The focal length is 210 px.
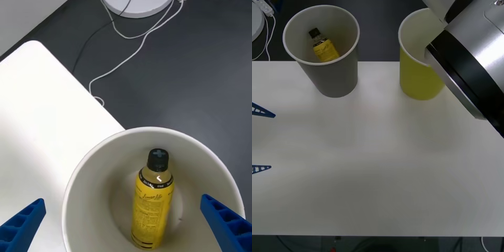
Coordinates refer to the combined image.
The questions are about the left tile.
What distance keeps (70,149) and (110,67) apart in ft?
3.388

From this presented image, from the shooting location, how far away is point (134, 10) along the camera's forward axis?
4.952ft

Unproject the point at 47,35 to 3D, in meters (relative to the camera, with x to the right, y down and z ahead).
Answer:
(-0.588, -0.672, 1.577)

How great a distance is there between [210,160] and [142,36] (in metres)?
1.398

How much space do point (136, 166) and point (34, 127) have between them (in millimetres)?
285

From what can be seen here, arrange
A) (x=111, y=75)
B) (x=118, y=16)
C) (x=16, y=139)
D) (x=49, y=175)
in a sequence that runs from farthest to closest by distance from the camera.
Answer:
(x=118, y=16)
(x=111, y=75)
(x=16, y=139)
(x=49, y=175)

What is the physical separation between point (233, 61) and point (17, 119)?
1311 mm

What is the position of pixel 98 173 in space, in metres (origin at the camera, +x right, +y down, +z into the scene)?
(-0.042, 0.073, 0.314)

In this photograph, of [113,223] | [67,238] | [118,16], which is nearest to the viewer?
[67,238]

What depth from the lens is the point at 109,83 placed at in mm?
1383

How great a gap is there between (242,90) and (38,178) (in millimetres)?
1253

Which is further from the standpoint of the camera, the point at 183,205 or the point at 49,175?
the point at 49,175

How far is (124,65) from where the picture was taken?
4.645 ft

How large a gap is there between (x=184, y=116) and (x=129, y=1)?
93.1 cm

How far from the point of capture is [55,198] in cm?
46.3

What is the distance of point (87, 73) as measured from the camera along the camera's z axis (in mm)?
1427

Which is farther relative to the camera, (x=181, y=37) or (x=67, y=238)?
(x=181, y=37)

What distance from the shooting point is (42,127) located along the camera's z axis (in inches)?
20.60

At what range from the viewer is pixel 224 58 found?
4.432 feet

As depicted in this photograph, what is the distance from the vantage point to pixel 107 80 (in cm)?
139.5

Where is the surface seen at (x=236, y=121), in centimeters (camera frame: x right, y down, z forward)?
(64.7, -2.5, 120.8)

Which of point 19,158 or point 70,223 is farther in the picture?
point 19,158

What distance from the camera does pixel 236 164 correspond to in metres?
1.127
